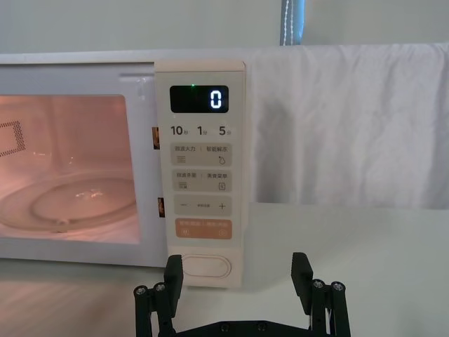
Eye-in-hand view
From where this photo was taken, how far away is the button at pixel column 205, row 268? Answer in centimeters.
around 30.4 centimeters
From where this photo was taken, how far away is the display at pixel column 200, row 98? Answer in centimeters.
around 24.7 centimeters
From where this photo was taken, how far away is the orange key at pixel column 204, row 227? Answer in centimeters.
around 28.7 centimeters
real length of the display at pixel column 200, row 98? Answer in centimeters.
around 5.3 centimeters
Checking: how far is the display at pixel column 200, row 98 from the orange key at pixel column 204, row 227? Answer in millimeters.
around 130 millimeters
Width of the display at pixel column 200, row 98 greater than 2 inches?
nope
